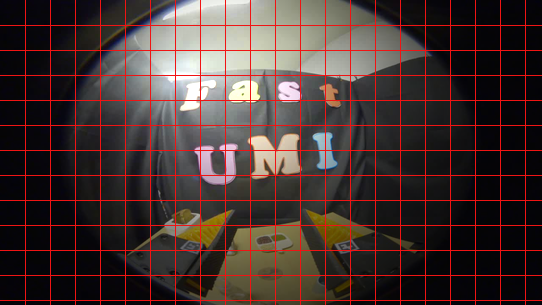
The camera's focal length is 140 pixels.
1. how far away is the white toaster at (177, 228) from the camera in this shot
356 millimeters
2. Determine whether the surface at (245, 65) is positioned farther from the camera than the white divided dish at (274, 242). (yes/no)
yes
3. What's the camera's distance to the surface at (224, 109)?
896 millimeters
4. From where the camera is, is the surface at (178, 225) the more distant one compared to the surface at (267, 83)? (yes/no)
no
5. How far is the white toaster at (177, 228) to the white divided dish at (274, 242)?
406 millimeters
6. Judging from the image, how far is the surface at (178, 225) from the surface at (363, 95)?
1838 millimeters
